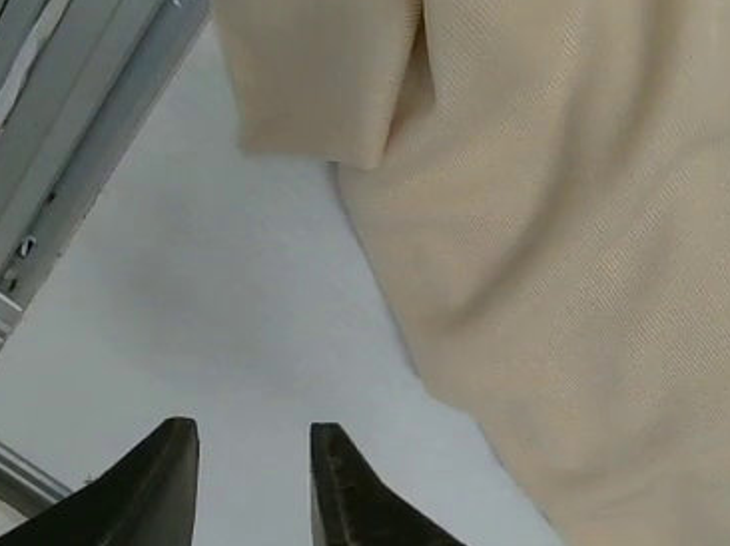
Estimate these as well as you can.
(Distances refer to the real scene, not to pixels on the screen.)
From point (685, 417) to point (419, 541) it is 191 mm.
The camera's distance to point (146, 385) comes out to 270 mm.
Measured in 3D, the distance from point (308, 166) to point (146, 385) is 101 mm.
Of point (471, 497) and point (308, 166), the one with the larger depth is point (471, 497).
Point (154, 28) sits 240 mm from the camera.
From the viewpoint of this photo, point (685, 417) is 253 mm away.
The camera sees point (419, 541) at a depth of 87 mm.
